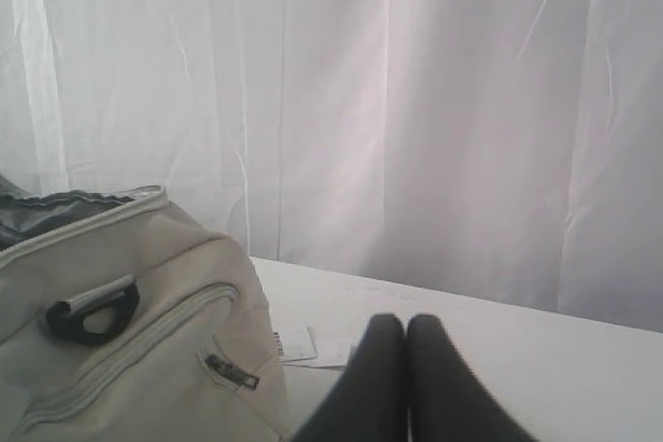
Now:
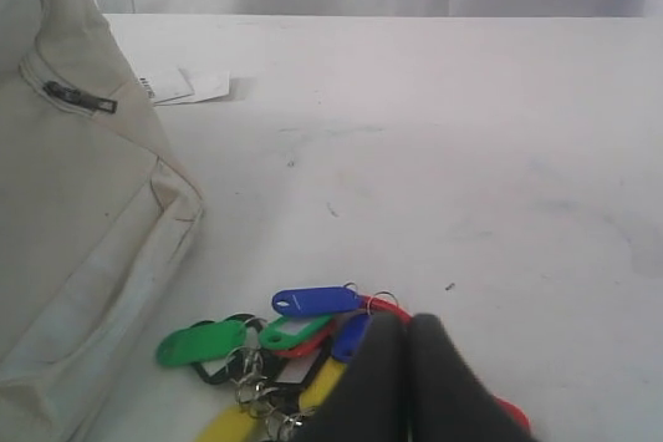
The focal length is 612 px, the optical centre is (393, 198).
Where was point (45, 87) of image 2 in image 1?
[207, 360]
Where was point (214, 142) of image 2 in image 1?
hidden
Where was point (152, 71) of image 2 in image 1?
[284, 327]
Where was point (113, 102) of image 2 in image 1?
[256, 379]
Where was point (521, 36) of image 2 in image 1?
[628, 351]
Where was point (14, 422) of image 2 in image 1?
out of view
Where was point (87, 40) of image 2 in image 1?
[251, 321]
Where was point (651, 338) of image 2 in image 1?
out of view
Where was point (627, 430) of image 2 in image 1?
out of view
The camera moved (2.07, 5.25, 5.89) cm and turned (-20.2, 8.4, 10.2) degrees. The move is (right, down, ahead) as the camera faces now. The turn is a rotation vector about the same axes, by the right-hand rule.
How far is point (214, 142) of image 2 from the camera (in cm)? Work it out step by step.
Match in image 1: hidden, so can't triangulate
Depth by eye ≈ 48.0 cm
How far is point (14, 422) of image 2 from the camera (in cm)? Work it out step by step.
Match in image 1: out of view, so can't triangulate
Depth by eye ≈ 23.0 cm
